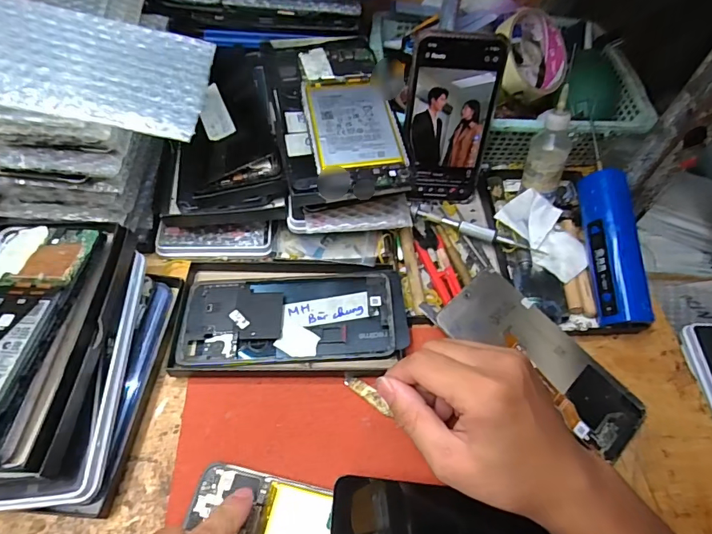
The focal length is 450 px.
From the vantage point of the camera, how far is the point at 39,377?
27.9 centimetres

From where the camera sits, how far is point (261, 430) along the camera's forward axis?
31.8 cm

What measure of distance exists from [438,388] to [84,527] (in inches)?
9.41

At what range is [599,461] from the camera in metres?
0.272

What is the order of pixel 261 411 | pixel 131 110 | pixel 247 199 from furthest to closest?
pixel 247 199
pixel 261 411
pixel 131 110

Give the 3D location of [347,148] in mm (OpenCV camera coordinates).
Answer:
(-7, -93, 355)

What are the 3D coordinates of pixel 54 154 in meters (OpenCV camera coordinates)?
(-0.202, -0.075, 0.301)

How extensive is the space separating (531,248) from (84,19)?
0.390 metres

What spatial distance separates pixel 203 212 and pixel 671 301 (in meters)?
0.472

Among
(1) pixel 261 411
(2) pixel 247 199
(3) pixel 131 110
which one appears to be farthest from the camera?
(2) pixel 247 199

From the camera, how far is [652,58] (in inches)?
22.47

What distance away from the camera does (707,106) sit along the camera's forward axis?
0.309 meters

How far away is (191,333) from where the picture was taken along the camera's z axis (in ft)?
1.135

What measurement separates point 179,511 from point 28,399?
0.114m

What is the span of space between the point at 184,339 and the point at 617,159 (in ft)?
1.428

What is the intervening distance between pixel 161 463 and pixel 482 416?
8.56 inches

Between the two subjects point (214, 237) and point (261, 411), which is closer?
point (261, 411)

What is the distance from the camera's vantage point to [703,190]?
1.737ft

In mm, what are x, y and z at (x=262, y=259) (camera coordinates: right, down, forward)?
(-84, -7, 401)

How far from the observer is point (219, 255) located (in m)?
0.392

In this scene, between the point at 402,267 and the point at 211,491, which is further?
the point at 402,267

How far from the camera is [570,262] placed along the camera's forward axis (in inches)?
15.57

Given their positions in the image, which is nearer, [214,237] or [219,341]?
[219,341]
